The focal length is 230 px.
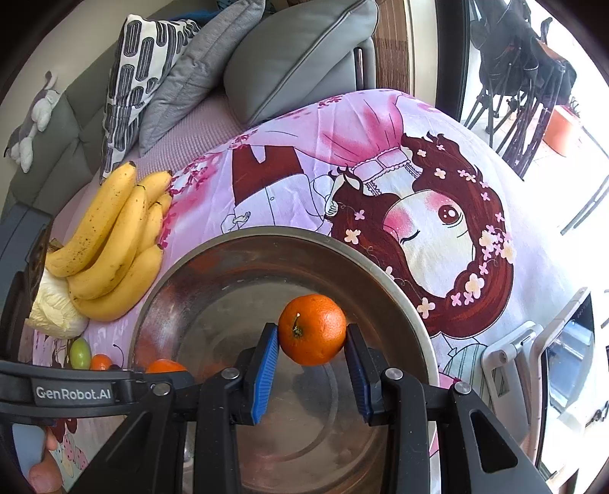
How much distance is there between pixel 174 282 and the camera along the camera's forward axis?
0.168m

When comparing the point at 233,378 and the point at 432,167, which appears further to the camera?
the point at 432,167

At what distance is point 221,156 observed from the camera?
27.7 cm

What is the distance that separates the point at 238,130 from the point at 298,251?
283mm

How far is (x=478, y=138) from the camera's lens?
191 millimetres

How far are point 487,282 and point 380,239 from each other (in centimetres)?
8.9

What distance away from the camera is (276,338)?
115 mm

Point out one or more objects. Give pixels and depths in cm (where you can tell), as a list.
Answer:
- table (469, 149): 18.2 cm
- pale cabbage (53, 308)

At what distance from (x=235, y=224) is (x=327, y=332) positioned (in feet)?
0.497

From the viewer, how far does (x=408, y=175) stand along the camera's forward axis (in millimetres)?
185

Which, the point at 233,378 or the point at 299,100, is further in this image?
the point at 299,100

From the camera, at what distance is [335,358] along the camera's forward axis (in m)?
0.146

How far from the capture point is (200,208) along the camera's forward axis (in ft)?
0.785

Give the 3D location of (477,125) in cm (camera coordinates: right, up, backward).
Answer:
(77.2, 65.1, -70.8)

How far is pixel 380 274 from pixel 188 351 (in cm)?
16.3

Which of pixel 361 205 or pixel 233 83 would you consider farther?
pixel 233 83

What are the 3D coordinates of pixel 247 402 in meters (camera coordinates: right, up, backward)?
(-0.020, -0.046, -0.067)

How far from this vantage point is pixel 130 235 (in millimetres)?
185
